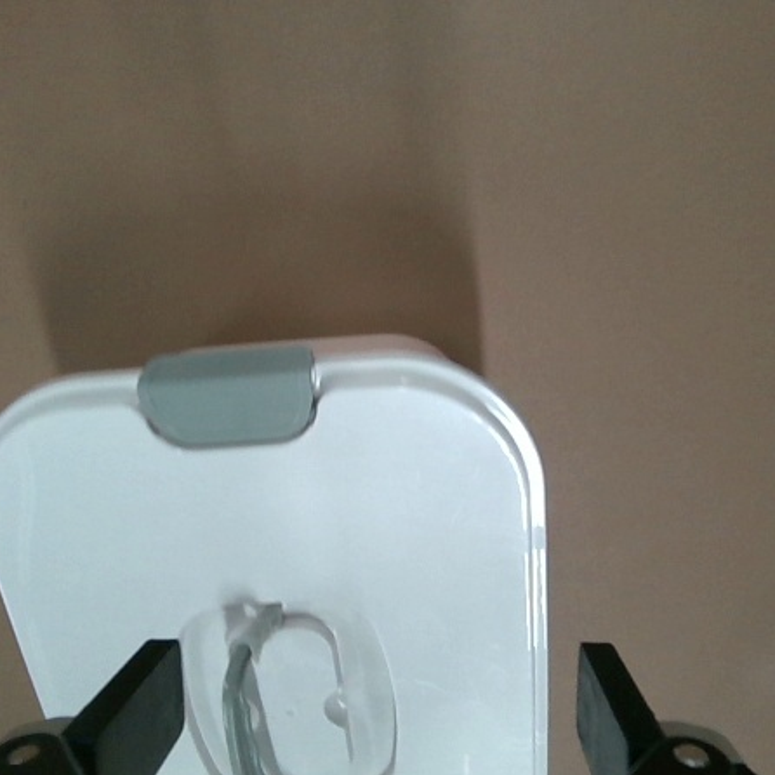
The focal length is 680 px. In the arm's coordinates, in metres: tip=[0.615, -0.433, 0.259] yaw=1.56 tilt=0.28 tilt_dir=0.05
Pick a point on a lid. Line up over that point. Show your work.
Lid: at (384, 520)
Going straight down, the gripper lands at: (391, 485)
Error right in the picture ~ -0.003 m
Error up in the picture ~ -0.015 m
Picture right, in the arm's axes = (cos(yaw), sin(yaw)) = (cos(1.56), sin(1.56)) = (0.011, 1.000)
Picture up, in the arm's axes = (-sin(yaw), cos(yaw)) = (-1.000, 0.011)
Move = error right * picture right + error up * picture up = -0.003 * (0.011, 1.000) + (-0.015) * (-1.000, 0.011) = (0.015, -0.003) m
New position = tip + move = (0.615, -0.433) + (0.015, -0.003) = (0.630, -0.436) m
Length of the move = sqrt(0.015**2 + (-0.003)**2) = 0.015 m
Lined up before moving (within 0.02 m)? 0.015 < 0.02, so yes
